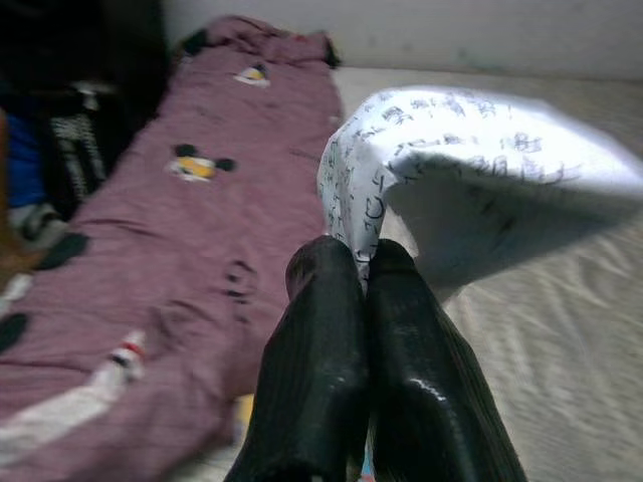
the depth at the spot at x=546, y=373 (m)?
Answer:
0.457 metres
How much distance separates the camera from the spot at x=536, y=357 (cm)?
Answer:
47.2 centimetres
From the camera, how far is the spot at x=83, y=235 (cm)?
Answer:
58.5 centimetres
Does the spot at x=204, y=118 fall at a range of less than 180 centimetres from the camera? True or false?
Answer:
true
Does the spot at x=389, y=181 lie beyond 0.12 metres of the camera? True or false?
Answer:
false
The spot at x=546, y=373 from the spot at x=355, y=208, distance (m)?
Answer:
0.479 metres
